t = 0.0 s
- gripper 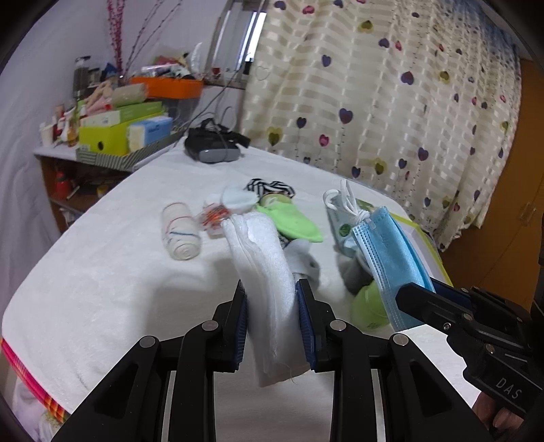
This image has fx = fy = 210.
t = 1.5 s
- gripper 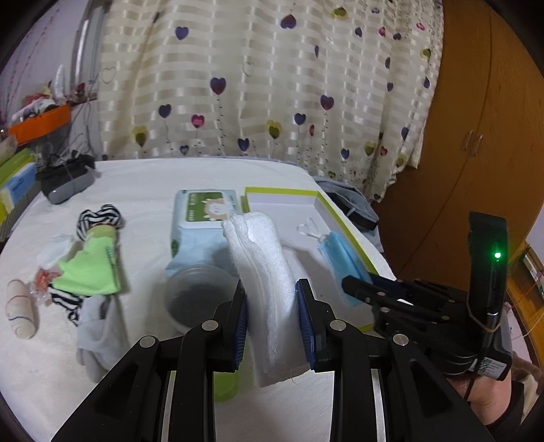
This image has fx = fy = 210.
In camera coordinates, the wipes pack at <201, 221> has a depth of nine inches.
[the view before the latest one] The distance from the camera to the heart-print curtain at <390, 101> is twenty-four inches.
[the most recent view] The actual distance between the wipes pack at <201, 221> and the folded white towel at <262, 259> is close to five inches.
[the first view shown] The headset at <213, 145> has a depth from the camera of eighteen inches.
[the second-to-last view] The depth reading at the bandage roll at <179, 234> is nine inches.
